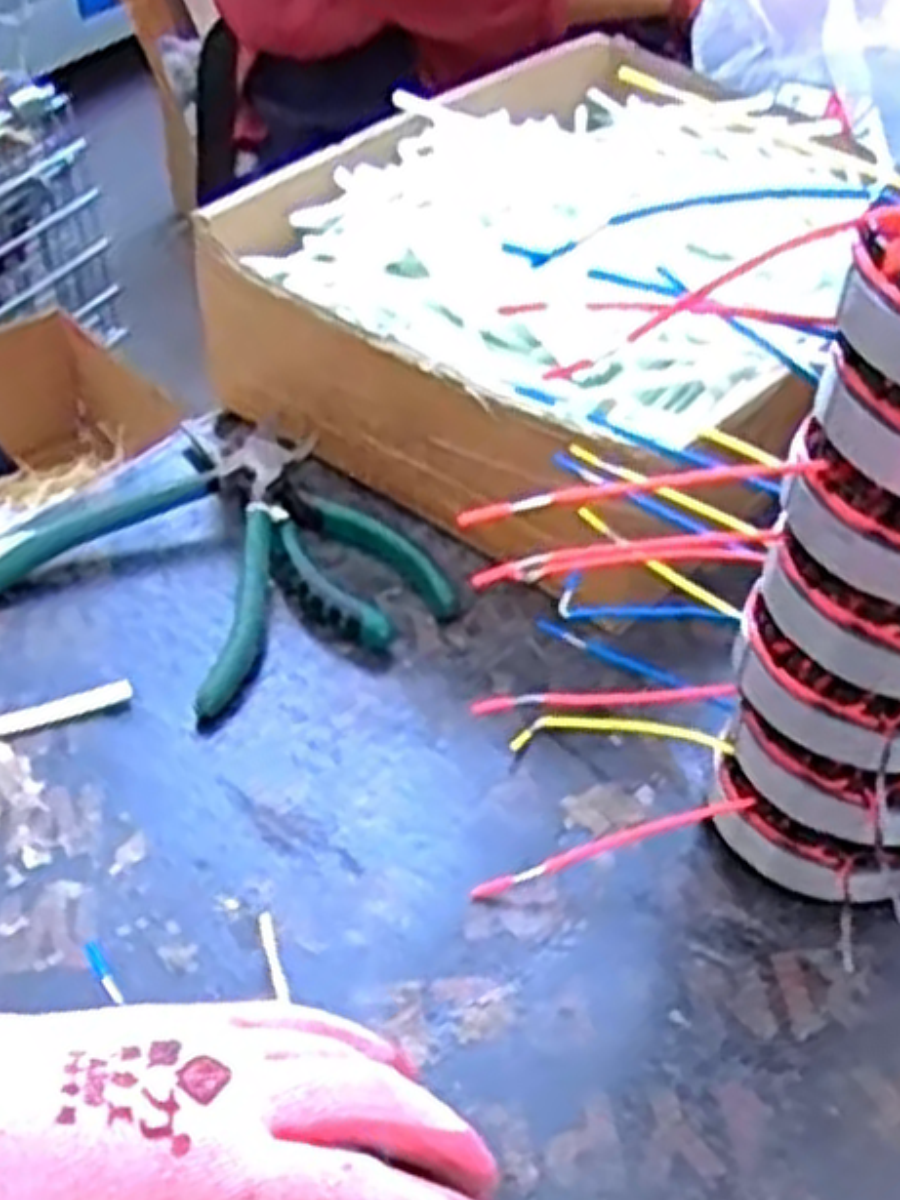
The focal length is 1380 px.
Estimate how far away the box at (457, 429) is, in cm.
65.2
